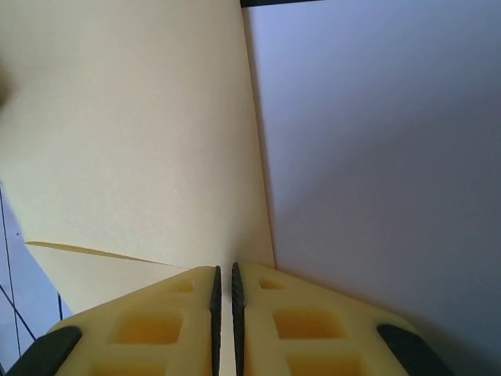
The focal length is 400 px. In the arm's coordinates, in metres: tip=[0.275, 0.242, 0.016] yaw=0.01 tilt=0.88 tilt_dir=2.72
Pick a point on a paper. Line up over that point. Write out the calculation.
Paper: pixel (89, 7)
Going straight down, the gripper lands at: (232, 283)
Offset right in the image ≈ -0.031 m
Offset up in the image ≈ 0.066 m
Image right, in the arm's axes = (cos(yaw), sin(yaw)) = (cos(0.01), sin(0.01)) = (1.000, 0.010)
Image up, in the arm's axes = (-sin(yaw), cos(yaw)) = (-0.010, 1.000)
Move = offset right × image right + offset up × image up = -0.031 × (1.000, 0.010) + 0.066 × (-0.010, 1.000) = (-0.032, 0.066) m
Target = tip + move = (0.275, 0.242) + (-0.032, 0.066) = (0.243, 0.308) m
Distance to move = √((-0.032)² + 0.066²) = 0.073 m
Lined up to begin with (within 0.02 m)? 0.073 ≥ 0.02, so no
